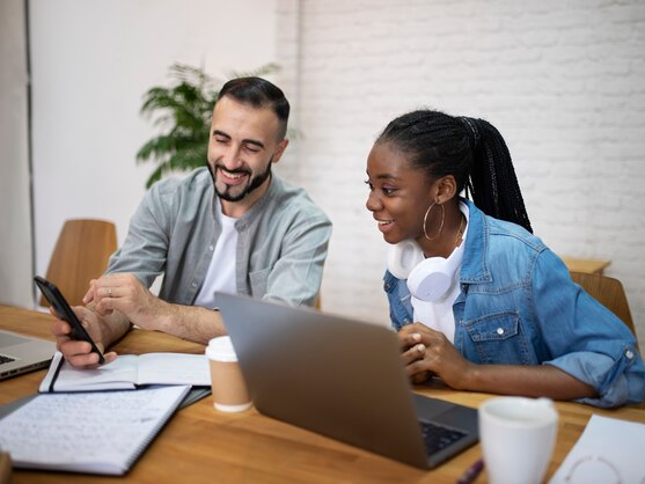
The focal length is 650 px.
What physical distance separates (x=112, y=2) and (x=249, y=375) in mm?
3932

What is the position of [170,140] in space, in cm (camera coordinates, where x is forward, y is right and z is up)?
(349, -81, 54)

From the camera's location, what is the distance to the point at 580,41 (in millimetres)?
3127

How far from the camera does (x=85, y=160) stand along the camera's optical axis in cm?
458

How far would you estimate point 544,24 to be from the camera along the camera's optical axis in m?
3.20

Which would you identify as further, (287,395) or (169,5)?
(169,5)

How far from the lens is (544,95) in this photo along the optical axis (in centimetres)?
323

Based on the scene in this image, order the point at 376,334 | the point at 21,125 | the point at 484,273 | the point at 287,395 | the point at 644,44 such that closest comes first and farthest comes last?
the point at 376,334 < the point at 287,395 < the point at 484,273 < the point at 644,44 < the point at 21,125

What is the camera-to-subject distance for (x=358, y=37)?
368 cm

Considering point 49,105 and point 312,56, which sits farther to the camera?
point 49,105

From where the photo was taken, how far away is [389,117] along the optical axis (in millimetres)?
3636

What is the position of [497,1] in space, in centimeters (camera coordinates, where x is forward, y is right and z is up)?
(330, 89, 123)

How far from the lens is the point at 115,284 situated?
1430mm

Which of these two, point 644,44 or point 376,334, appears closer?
point 376,334

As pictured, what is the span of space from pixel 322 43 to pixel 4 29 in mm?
2386

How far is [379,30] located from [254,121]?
2.01 metres

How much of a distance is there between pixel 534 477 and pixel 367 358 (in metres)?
0.25

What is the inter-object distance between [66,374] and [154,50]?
3389mm

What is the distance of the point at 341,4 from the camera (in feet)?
12.2

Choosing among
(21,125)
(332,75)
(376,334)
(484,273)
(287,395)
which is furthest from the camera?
(21,125)

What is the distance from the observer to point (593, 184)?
125 inches

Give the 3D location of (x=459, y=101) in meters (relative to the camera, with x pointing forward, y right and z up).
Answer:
(3.43, 0.73, 0.75)

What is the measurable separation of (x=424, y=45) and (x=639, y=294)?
169 cm
